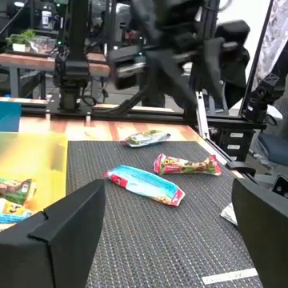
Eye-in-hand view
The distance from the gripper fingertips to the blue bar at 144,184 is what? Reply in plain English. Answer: The gap from the gripper tips to the blue bar at 144,184 is around 31.8 centimeters.
